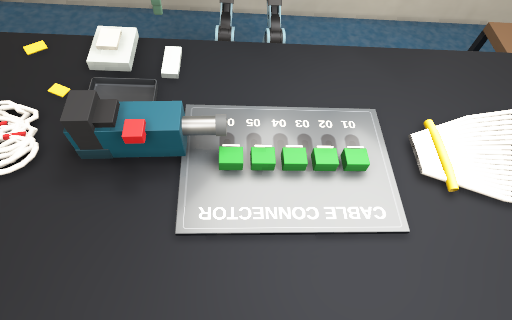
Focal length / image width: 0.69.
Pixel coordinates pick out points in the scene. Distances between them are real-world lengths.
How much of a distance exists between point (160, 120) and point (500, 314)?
865mm

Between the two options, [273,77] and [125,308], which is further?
[273,77]

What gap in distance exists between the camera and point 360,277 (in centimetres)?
79.2

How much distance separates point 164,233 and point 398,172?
0.62 m

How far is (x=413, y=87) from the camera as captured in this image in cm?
113.1

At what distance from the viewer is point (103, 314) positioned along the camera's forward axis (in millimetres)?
709

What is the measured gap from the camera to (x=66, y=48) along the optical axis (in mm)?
1095

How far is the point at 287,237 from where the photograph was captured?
828 millimetres

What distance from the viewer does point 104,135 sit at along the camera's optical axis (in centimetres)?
81.8

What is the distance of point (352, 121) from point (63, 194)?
0.77 m

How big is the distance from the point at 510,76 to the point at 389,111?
1.617ft

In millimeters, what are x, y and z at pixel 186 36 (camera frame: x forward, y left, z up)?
(2273, 443, 787)

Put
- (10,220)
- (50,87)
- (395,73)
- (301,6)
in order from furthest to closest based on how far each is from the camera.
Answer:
(301,6), (395,73), (50,87), (10,220)

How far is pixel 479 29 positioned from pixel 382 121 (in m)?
2.14

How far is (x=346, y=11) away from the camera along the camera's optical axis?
8.109 ft

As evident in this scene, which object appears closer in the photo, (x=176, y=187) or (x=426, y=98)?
(x=176, y=187)

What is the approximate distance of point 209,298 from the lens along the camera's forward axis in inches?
29.21

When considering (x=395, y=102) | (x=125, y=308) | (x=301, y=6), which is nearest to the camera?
(x=125, y=308)

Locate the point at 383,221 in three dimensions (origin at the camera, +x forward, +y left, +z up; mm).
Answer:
(855, -305, -147)

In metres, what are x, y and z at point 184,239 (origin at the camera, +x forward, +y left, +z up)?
(0.805, 0.161, -0.179)

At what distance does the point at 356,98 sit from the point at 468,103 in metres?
0.36

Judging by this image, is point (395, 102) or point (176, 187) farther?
point (395, 102)

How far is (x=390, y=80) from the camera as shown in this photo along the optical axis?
113.9 centimetres
